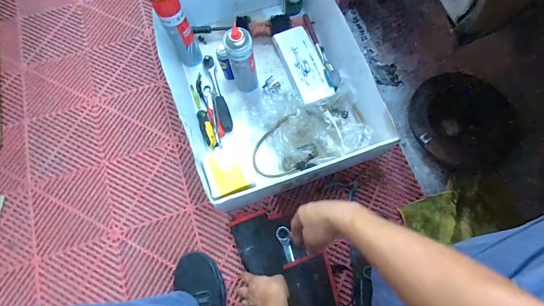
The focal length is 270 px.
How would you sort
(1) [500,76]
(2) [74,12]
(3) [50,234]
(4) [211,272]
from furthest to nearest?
(2) [74,12]
(1) [500,76]
(3) [50,234]
(4) [211,272]

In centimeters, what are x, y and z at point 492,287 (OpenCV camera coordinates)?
(17.1, 10.4, 20.8)

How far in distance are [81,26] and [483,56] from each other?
4.069 ft

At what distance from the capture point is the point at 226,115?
730mm

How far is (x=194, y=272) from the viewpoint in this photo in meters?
0.577

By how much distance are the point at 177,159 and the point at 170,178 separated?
0.052 m

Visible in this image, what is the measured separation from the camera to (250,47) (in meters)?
0.622

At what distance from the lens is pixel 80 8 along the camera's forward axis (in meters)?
0.887

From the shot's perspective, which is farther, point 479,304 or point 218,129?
point 218,129

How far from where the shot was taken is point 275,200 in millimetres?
699

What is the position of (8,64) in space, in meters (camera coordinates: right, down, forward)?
(-0.802, -0.270, 0.816)

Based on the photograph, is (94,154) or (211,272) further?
(94,154)

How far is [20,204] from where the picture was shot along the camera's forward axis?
694 millimetres

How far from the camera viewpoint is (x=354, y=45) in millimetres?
661

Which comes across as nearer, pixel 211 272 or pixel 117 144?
pixel 211 272

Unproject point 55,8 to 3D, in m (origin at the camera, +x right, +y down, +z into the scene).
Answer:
(-0.708, -0.474, 0.878)

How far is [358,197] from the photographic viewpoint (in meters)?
0.695

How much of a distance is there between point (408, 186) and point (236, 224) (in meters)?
0.457

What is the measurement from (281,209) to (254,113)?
0.273 m

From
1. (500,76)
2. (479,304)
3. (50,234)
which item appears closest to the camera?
(479,304)

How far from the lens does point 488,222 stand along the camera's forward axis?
2.242 feet

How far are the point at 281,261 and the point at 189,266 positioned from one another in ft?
0.697

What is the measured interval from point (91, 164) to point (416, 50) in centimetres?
101.7
